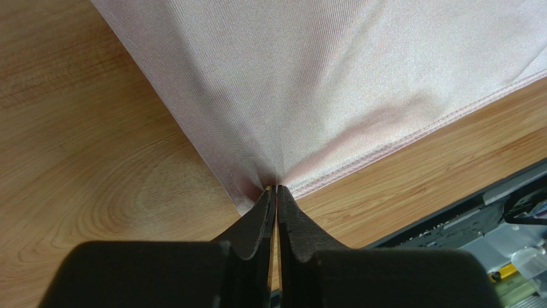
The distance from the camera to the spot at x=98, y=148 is 3.9 inches.
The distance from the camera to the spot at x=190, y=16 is 3.2 inches.
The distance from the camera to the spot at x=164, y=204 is 5.1 inches.
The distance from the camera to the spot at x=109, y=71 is 3.3 inches.
